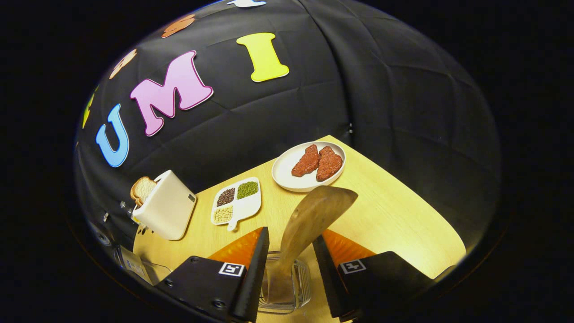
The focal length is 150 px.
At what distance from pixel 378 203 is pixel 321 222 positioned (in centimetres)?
21.6

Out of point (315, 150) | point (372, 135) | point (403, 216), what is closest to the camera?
point (403, 216)

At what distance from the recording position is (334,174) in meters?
0.308

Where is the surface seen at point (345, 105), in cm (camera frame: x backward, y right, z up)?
(-64.4, 30.0, 35.4)

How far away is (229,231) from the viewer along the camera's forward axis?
283 mm

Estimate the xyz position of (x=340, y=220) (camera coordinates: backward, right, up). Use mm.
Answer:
(-228, 94, -110)

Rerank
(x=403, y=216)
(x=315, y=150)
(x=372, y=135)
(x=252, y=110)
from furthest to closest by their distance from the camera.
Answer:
1. (x=372, y=135)
2. (x=252, y=110)
3. (x=315, y=150)
4. (x=403, y=216)

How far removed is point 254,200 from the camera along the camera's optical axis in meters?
0.337

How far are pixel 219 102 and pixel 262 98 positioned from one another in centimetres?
17.2

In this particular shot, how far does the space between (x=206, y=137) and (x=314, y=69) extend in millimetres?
573

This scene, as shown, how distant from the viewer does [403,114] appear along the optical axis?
1.440 ft

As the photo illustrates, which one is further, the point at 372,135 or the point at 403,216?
the point at 372,135

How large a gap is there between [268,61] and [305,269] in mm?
712

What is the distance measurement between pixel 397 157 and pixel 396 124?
0.198 meters

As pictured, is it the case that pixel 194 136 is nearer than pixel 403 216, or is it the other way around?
pixel 403 216

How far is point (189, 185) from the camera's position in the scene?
55.3cm

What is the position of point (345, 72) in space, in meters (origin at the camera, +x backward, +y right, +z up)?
(-0.519, 0.285, 0.511)

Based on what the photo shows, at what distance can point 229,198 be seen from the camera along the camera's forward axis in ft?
1.239

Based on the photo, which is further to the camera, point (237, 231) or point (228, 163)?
point (228, 163)

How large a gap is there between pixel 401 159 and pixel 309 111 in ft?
1.786

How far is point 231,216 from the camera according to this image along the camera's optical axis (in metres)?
0.312

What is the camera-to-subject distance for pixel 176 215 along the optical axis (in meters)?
0.306

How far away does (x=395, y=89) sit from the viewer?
400 mm
